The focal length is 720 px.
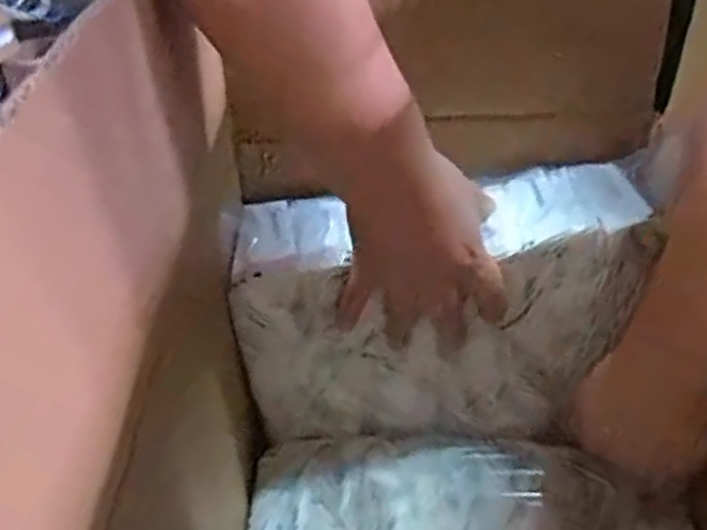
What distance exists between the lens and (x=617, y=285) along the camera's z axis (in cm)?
46.5

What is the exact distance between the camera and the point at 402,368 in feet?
1.702

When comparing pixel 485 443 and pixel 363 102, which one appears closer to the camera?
pixel 363 102

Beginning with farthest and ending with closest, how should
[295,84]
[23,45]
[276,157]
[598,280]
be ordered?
1. [23,45]
2. [276,157]
3. [598,280]
4. [295,84]

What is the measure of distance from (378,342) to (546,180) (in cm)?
16.3

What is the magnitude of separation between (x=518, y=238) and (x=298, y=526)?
0.795ft

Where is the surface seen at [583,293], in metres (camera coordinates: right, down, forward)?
(0.151, 0.019, 0.473)

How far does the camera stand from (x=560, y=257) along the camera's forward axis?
18.25 inches

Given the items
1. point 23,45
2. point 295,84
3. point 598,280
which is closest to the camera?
point 295,84

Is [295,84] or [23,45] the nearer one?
[295,84]

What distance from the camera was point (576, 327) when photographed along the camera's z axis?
48.6 cm

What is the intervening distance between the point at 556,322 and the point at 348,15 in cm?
26.4

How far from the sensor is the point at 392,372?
1.709ft

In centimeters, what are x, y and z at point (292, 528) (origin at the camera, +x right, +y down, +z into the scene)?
(-4.1, 17.8, 48.7)

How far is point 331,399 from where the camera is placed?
0.526m

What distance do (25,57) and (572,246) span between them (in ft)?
2.806

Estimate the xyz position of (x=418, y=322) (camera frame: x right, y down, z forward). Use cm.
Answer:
(4.3, 3.8, 48.6)

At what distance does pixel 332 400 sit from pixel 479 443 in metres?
0.115

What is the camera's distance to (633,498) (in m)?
0.488

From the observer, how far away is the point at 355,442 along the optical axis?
0.537 meters

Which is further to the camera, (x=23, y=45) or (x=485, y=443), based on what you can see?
(x=23, y=45)

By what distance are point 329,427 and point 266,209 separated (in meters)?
0.167

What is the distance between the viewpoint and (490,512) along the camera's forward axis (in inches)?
19.38
